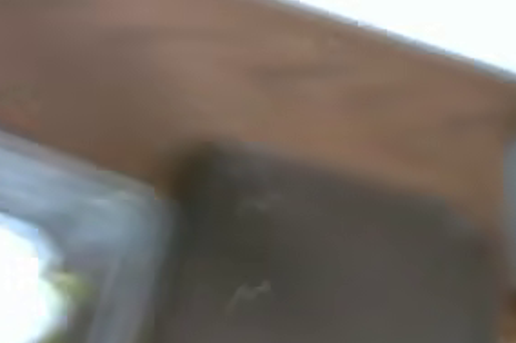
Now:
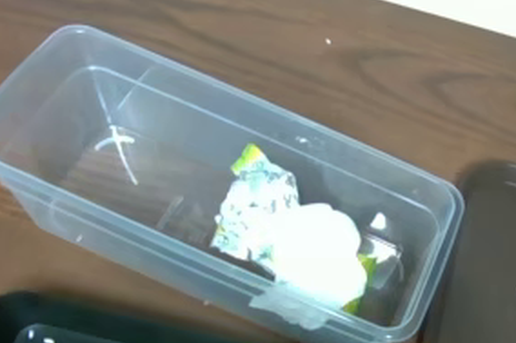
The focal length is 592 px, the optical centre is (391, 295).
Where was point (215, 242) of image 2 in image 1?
out of view
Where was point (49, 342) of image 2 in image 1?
out of view
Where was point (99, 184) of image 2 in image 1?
out of view
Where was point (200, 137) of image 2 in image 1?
out of view
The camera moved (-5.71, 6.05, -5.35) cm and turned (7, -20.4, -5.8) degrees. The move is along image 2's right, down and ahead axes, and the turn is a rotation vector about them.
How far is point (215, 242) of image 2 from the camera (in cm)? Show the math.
Same point in image 1: out of view, so can't triangulate
Estimated depth ≈ 46.8 cm
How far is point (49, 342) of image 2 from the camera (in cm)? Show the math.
Same point in image 1: out of view, so can't triangulate
Estimated depth ≈ 42.1 cm
